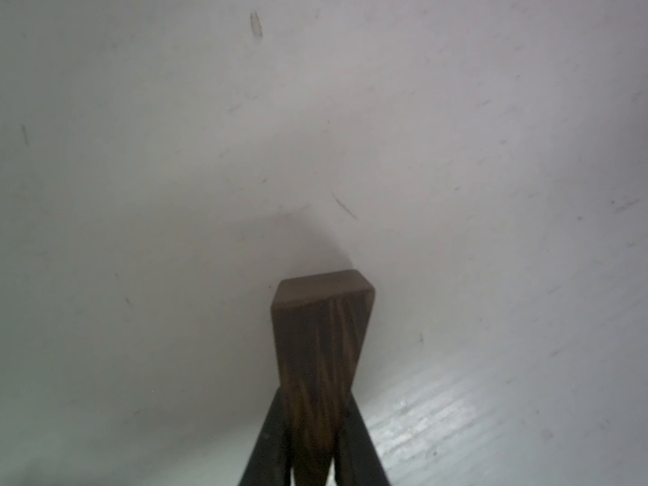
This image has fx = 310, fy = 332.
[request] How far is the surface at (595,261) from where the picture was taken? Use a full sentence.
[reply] Measured from the camera, the surface at (595,261) is 10.3 cm away.
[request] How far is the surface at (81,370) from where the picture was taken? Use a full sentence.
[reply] Measured from the camera, the surface at (81,370) is 9.9 cm away.
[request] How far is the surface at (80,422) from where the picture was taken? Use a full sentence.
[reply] Measured from the camera, the surface at (80,422) is 10.1 cm away.
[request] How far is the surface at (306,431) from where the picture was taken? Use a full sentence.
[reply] Measured from the camera, the surface at (306,431) is 8.0 cm away.
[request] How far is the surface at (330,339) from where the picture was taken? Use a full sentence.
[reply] Measured from the camera, the surface at (330,339) is 7.9 cm away.
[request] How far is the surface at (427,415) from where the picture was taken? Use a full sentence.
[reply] Measured from the camera, the surface at (427,415) is 10.6 cm away.
